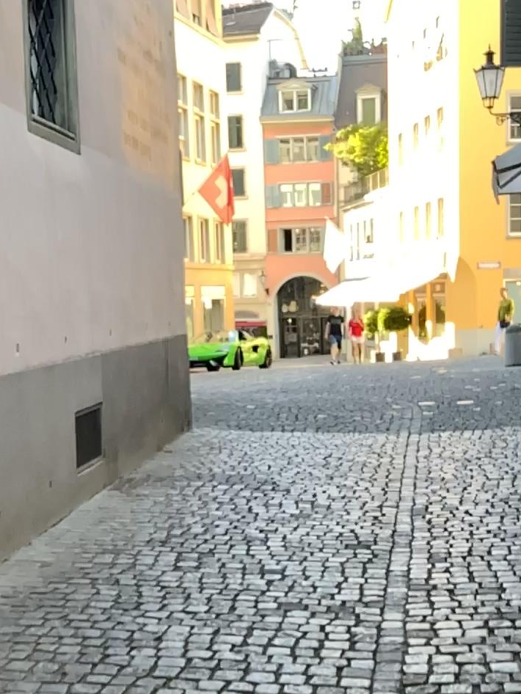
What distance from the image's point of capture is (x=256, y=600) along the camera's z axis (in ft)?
15.7

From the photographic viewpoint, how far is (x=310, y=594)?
4.85 meters

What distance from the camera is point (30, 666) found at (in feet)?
13.1

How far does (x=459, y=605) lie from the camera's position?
460cm

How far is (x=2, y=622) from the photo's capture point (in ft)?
14.7

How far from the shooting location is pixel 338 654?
406cm
